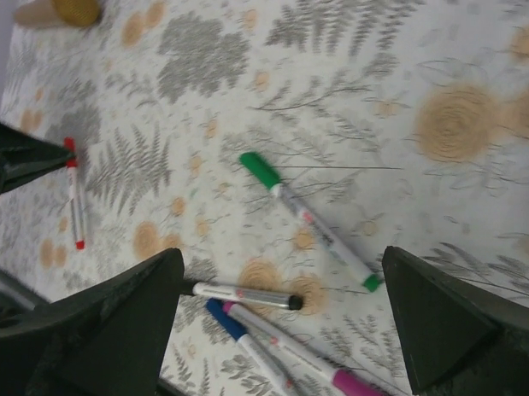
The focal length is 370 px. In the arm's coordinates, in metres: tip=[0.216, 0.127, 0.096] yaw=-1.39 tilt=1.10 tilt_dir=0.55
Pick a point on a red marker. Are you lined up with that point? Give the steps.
Red marker: pixel (73, 200)
Spot straight below the gripper: (376, 251)
Error right in the image ≈ -0.367 m
Error up in the image ≈ 0.060 m
Image right, in the arm's axes = (cos(yaw), sin(yaw)) = (cos(-1.39), sin(-1.39)) = (0.180, -0.984)
Image up, in the arm's axes = (-sin(yaw), cos(yaw)) = (0.984, 0.180)
Move = error right × image right + error up × image up = -0.367 × (0.180, -0.984) + 0.060 × (0.984, 0.180) = (-0.007, 0.372) m
New position = tip + move = (0.216, 0.127) + (-0.007, 0.372) = (0.209, 0.499) m
Distance to move = √((-0.007)² + 0.372²) = 0.372 m
Lined up (within 0.02 m)? 0.372 ≥ 0.02, so no
